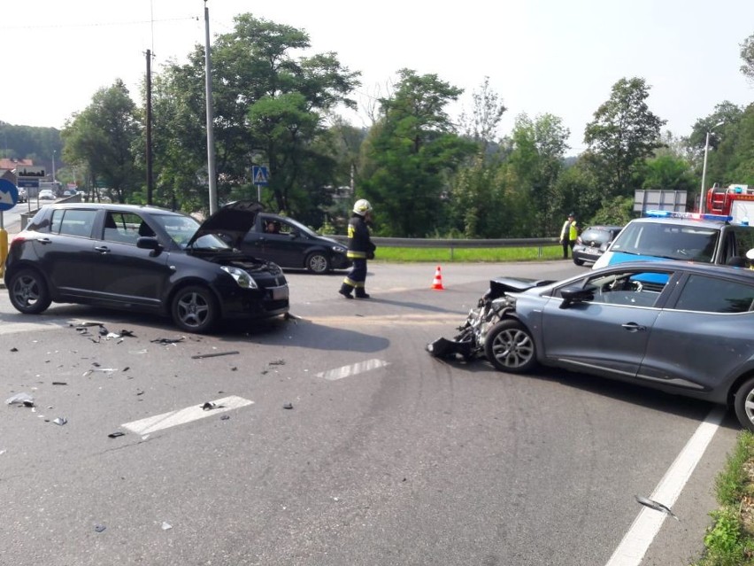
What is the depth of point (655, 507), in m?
4.367
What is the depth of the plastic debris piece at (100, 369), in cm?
721.9
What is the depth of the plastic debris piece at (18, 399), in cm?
611.7
